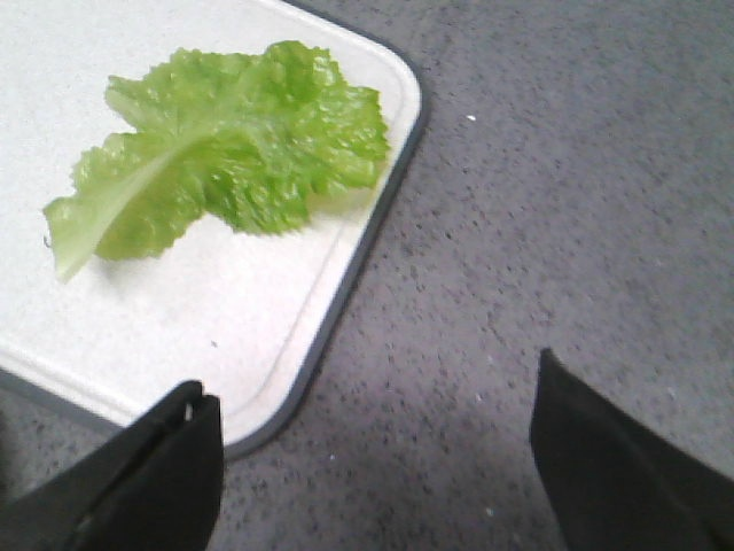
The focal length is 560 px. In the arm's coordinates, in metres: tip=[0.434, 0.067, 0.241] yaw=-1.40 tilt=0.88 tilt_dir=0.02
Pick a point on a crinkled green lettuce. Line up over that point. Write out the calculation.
Crinkled green lettuce: pixel (243, 134)
Going straight down, the gripper lands at: (323, 494)
Error right in the picture ≈ -0.043 m
Error up in the picture ≈ 0.145 m
Picture right, in the arm's axes = (cos(yaw), sin(yaw)) = (cos(-1.40), sin(-1.40)) = (0.170, -0.985)
Picture up, in the arm's axes = (-sin(yaw), cos(yaw)) = (0.985, 0.170)
Move = error right × picture right + error up × picture up = -0.043 × (0.170, -0.985) + 0.145 × (0.985, 0.170) = (0.136, 0.067) m
Target = tip + move = (0.434, 0.067) + (0.136, 0.067) = (0.570, 0.134) m
Length of the move = √(0.136² + 0.067²) = 0.152 m
Already lined up (within 0.02 m)? 0.152 ≥ 0.02, so no
